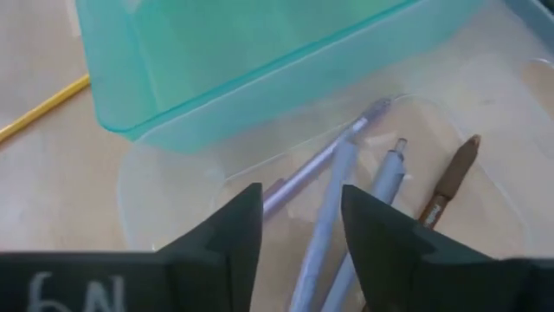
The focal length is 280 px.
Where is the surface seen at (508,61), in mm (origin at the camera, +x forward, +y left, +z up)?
(195, -163, 66)

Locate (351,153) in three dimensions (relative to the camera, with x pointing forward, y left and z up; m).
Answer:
(0.194, -0.052, 0.001)

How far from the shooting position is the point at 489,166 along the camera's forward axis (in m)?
0.18

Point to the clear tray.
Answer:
(485, 208)

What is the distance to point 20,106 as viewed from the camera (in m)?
0.25

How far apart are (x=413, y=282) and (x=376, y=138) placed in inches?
5.69

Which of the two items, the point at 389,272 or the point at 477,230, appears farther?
the point at 477,230

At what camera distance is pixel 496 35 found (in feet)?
0.66

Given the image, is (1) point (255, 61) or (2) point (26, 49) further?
(2) point (26, 49)

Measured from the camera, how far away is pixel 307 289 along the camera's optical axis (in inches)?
6.61

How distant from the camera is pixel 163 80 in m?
0.24

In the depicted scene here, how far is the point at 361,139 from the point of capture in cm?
19.5

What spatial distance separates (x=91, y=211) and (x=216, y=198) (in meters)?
0.10

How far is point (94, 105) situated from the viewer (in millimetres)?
165

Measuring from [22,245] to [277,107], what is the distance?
0.22 metres

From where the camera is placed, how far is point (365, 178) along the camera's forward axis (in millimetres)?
188

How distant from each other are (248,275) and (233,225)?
2.0 centimetres

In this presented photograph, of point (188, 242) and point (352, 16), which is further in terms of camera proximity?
point (352, 16)
